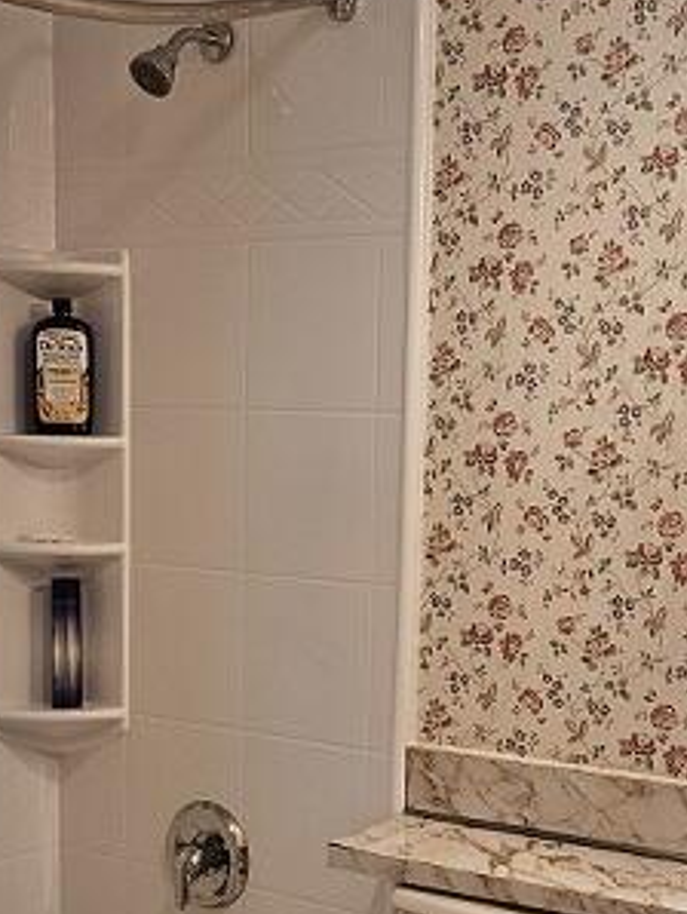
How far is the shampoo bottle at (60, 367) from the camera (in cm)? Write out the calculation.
Endpoints: (61, 298), (60, 436)
Actual span ≈ 22.9 cm
Span in pixels = √((61 − 60)² + (436 − 298)²) = 138 px
Focal length ≈ 1630 px
Distance from the camera = focal length × actual span ÷ span in pixels = 1630 × 22.9 ÷ 138 = 270.5 cm
